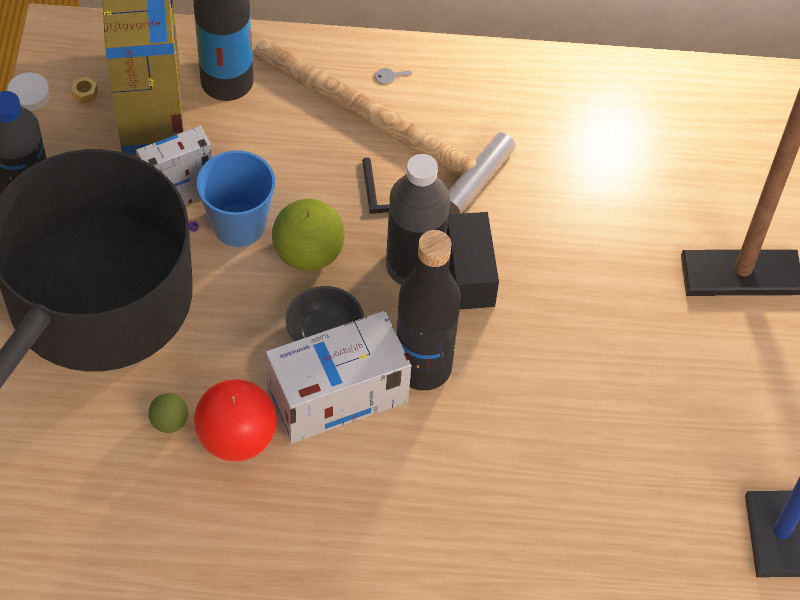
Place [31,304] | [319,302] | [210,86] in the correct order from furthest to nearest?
[210,86], [319,302], [31,304]

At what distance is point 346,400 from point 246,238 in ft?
0.782

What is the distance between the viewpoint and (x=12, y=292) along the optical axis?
1785 millimetres

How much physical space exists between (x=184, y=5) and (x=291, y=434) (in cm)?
86.5

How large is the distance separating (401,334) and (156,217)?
1.038ft

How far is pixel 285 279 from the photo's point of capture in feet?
6.360

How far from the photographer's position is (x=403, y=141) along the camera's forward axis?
2.020 metres

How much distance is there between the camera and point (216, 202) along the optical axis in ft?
6.435

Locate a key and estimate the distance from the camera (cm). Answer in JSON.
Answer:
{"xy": [389, 75], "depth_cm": 208.0}

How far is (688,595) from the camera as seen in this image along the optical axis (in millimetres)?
1770

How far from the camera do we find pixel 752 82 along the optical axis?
209.8 centimetres

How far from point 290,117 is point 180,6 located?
50.5cm

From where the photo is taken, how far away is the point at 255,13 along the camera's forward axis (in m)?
2.483

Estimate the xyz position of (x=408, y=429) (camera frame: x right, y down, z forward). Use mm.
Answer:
(9, 131, 1852)

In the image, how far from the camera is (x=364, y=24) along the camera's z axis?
248.9 centimetres

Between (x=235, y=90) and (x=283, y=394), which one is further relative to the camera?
(x=235, y=90)

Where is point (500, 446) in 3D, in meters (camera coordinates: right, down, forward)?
(0.101, 0.148, 1.846)

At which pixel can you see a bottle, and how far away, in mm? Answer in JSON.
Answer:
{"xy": [429, 313], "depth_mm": 1751}

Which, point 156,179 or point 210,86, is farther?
point 210,86
